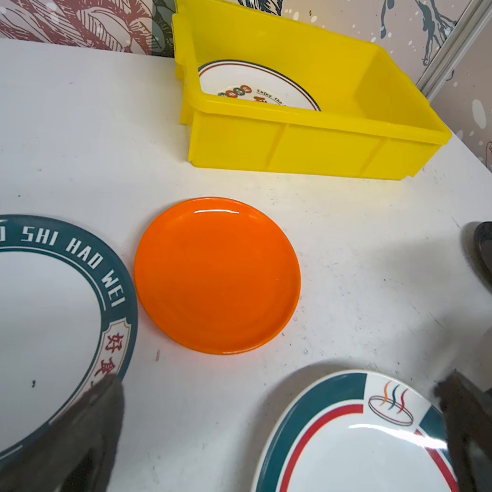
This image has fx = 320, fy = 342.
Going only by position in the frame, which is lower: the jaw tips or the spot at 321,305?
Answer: The jaw tips
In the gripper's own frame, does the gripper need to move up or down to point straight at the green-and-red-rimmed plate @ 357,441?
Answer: Down
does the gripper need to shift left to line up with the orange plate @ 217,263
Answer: Yes
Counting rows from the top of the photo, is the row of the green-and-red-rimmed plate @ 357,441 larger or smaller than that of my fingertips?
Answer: Larger
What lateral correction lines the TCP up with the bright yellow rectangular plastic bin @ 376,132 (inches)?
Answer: 5 inches right
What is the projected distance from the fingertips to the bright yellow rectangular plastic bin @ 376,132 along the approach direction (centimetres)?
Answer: 33 centimetres
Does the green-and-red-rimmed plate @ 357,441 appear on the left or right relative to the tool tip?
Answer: Right
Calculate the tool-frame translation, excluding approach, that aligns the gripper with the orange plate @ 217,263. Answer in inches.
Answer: 2 inches left, then 4 inches down
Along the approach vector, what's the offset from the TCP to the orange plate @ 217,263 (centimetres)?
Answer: 19 centimetres
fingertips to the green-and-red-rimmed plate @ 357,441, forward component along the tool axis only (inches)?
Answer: 4 inches
